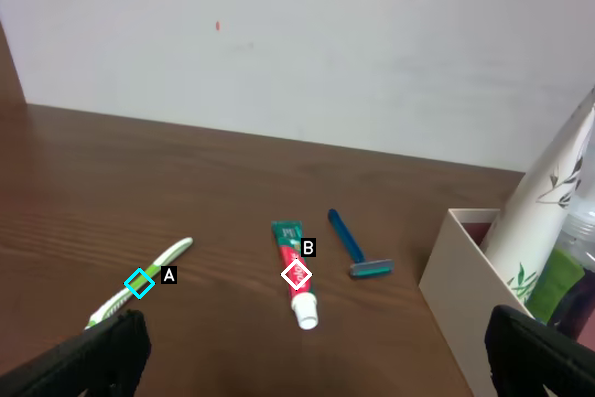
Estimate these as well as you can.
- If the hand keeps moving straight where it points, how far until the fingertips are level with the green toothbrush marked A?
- about 172 mm
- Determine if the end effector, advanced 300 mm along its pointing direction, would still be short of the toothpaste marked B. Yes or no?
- no
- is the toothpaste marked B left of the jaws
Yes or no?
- yes
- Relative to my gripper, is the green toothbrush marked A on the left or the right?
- left
